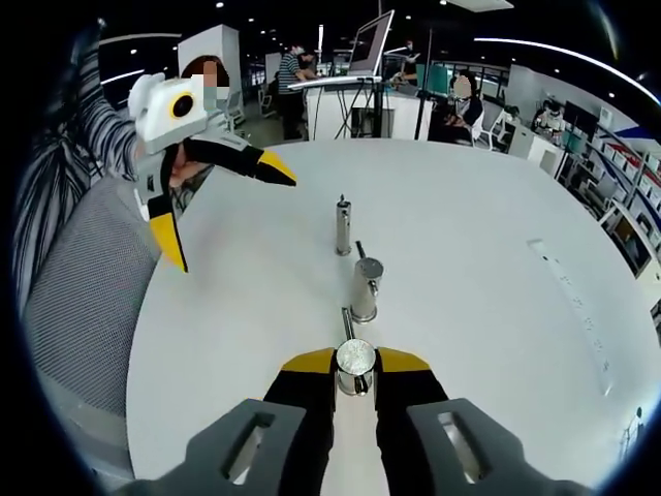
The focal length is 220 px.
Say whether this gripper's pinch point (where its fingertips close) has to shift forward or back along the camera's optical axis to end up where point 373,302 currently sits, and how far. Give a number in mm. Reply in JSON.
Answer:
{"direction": "forward", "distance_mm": 44}

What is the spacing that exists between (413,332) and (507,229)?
259mm

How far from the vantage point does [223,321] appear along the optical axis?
0.606ft

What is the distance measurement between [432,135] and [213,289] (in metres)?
2.420

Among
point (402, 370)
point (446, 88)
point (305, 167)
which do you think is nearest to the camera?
point (402, 370)

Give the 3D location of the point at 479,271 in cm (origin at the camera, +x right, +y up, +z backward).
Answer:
(16.5, -2.1, -23.0)

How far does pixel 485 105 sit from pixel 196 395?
2.894 meters

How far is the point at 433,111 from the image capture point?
1837mm

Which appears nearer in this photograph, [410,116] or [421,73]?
[421,73]

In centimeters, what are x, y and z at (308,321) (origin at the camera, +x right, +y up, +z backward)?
(-3.2, -6.1, -19.0)

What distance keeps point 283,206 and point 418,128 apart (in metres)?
1.749

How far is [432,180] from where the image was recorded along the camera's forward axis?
0.383 metres

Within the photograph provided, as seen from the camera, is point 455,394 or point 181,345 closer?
point 455,394

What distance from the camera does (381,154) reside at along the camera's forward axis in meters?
0.463

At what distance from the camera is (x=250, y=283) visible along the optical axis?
217 millimetres

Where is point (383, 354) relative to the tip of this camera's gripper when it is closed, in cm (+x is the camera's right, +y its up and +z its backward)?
(1.6, 1.1, 2.5)

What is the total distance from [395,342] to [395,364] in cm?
9.1

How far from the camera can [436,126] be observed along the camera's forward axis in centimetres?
188.7

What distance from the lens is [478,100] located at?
152.0 centimetres

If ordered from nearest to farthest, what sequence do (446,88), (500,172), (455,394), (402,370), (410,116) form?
(402,370) → (455,394) → (500,172) → (446,88) → (410,116)

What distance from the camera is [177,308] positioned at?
7.46 inches

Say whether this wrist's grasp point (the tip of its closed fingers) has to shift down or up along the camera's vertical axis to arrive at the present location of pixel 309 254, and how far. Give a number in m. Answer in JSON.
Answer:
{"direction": "up", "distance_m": 0.061}

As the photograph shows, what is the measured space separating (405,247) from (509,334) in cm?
16.1

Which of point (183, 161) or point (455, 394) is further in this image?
point (183, 161)

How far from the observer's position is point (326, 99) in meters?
1.620

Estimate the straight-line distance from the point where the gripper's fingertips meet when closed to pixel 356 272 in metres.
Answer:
0.056

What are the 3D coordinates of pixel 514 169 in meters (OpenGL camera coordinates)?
(0.550, 0.269, -0.508)
